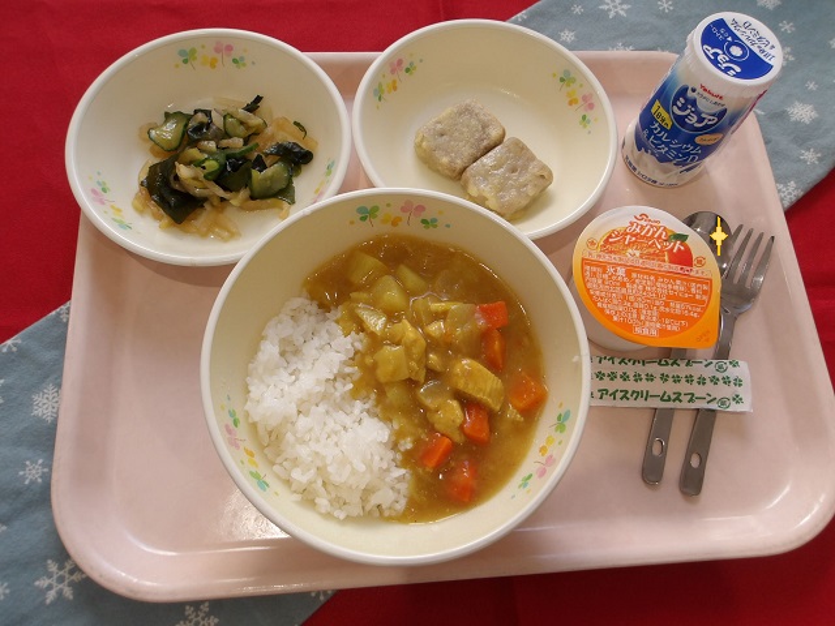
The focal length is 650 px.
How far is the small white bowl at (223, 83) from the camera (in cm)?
35.4
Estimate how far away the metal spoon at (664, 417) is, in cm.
35.3
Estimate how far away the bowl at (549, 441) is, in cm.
31.2
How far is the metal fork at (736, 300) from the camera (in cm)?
35.1
